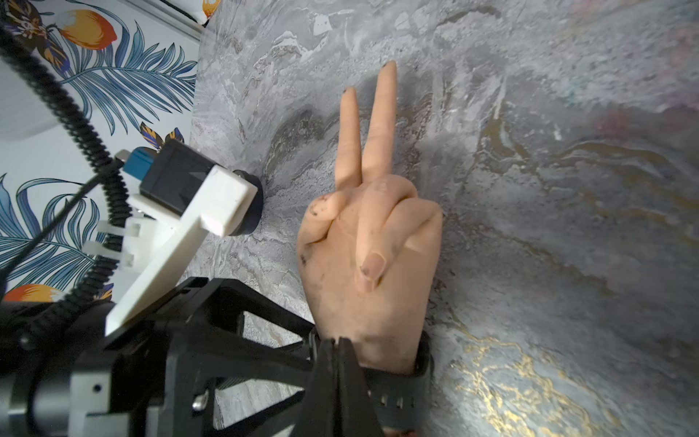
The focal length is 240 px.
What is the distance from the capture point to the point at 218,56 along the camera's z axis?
0.479 meters

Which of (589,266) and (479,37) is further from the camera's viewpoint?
(479,37)

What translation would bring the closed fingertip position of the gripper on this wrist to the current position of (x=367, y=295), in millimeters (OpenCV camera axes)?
(15, -10, 38)

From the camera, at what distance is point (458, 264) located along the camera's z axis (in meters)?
0.146

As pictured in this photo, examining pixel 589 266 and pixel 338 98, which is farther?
pixel 338 98

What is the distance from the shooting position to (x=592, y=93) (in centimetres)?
11.5

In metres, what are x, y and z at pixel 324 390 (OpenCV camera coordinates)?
(-0.004, 0.046, 0.068)

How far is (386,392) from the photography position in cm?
12.6

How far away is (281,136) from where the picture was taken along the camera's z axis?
0.964ft

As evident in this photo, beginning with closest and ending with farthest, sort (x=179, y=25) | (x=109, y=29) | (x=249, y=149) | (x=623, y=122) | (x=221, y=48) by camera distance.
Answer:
(x=623, y=122) → (x=249, y=149) → (x=221, y=48) → (x=109, y=29) → (x=179, y=25)

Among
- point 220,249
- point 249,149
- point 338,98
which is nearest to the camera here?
point 338,98

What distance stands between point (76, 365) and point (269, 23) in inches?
15.57

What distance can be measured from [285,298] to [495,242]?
0.651 ft

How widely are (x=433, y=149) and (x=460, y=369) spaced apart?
0.125m

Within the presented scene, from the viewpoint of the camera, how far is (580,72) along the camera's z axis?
0.389 feet

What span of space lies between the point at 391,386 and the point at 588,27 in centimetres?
19.2

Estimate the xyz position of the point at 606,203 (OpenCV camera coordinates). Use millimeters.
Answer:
(119, -4, 108)

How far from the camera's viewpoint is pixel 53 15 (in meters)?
0.455

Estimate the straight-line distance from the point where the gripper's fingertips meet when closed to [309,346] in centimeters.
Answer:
5.8

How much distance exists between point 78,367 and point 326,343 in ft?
0.312

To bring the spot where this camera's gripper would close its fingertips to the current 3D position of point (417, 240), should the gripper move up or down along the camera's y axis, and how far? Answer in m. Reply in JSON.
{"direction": "up", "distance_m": 0.037}

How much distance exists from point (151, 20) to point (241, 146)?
1.563ft

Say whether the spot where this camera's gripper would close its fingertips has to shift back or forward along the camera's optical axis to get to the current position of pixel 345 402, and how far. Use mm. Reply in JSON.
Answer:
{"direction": "back", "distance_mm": 31}

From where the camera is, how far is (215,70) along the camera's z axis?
482 millimetres

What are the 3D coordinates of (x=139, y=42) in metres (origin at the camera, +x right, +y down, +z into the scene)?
(-0.448, -0.359, 0.548)

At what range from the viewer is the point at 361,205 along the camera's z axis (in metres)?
0.136

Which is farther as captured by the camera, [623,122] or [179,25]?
[179,25]
